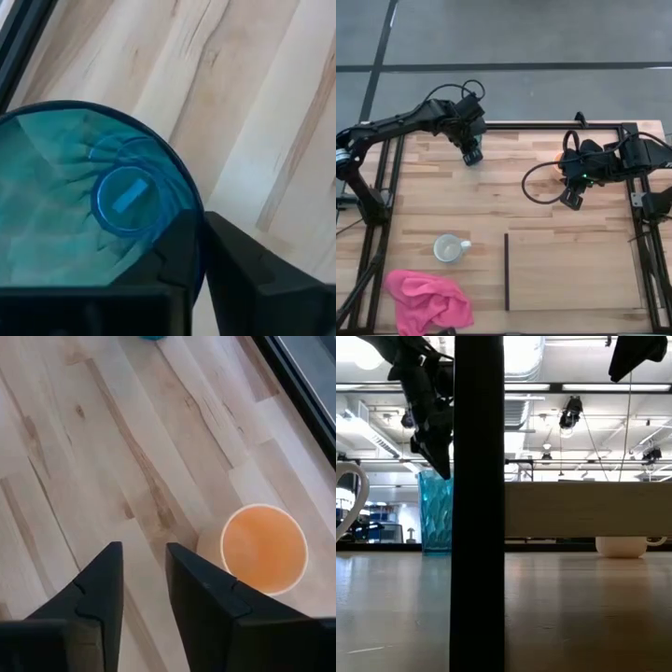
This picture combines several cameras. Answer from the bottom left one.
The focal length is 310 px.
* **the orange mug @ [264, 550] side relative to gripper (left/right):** right
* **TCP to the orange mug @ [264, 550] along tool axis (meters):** 0.21
